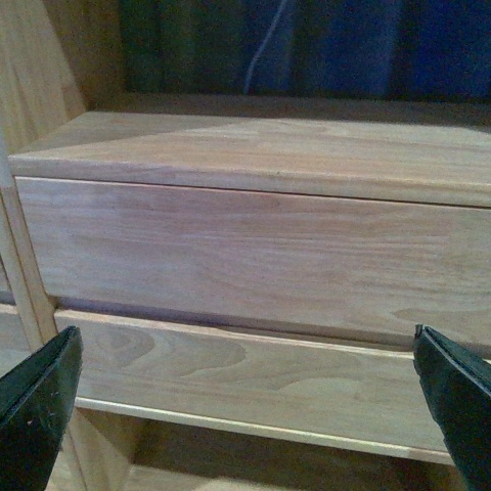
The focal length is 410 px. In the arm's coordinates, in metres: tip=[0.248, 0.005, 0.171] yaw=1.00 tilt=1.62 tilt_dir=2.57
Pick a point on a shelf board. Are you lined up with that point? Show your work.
Shelf board: pixel (447, 153)
Going straight down, the gripper lands at: (242, 453)
Gap right in the picture ~ 0.196 m
Gap up in the picture ~ 0.273 m
Picture right, in the arm's axes = (cos(yaw), sin(yaw)) = (cos(1.00), sin(1.00)) = (0.540, 0.841)
Picture up, in the arm's axes = (-sin(yaw), cos(yaw)) = (-0.841, 0.540)
Move = gap right * picture right + gap up * picture up = 0.196 * (0.540, 0.841) + 0.273 * (-0.841, 0.540) = (-0.124, 0.312) m
Target = tip + move = (0.248, 0.005) + (-0.124, 0.312) = (0.124, 0.317) m
Distance to move = sqrt((-0.124)**2 + 0.312**2) = 0.336 m
Lined up (within 0.02 m)? 0.336 >= 0.02, so no
